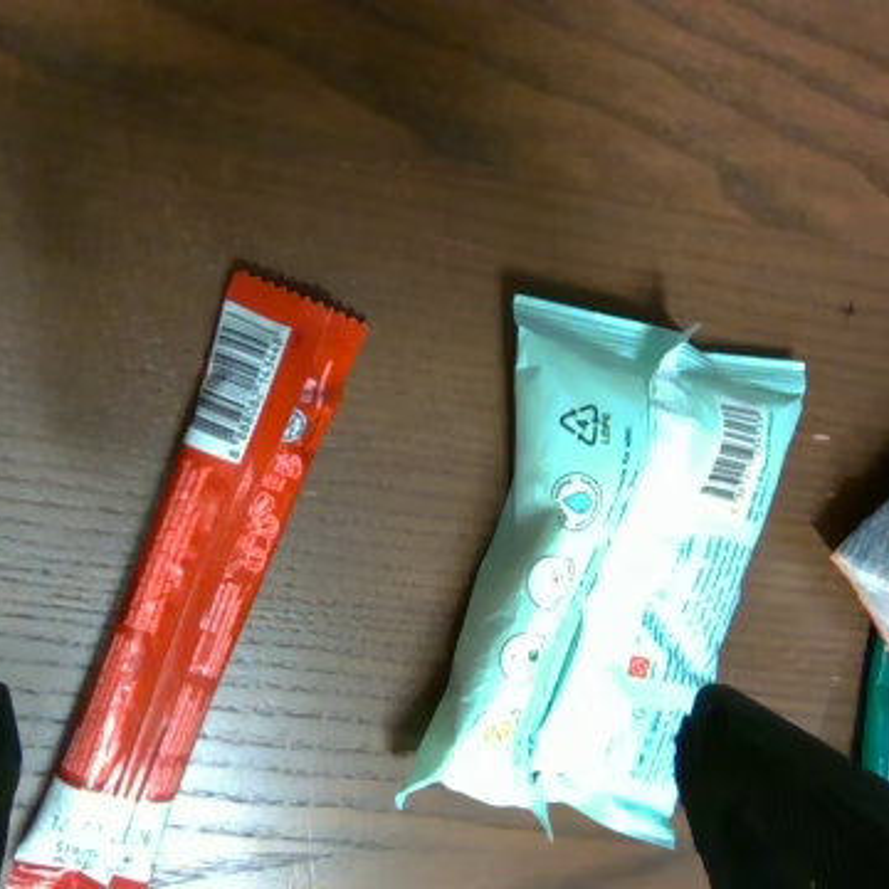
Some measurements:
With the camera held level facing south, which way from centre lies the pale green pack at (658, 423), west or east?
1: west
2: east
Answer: 1
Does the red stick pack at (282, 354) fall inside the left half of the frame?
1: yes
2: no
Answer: 1
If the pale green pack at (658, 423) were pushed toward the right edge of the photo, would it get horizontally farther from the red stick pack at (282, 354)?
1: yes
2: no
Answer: 1
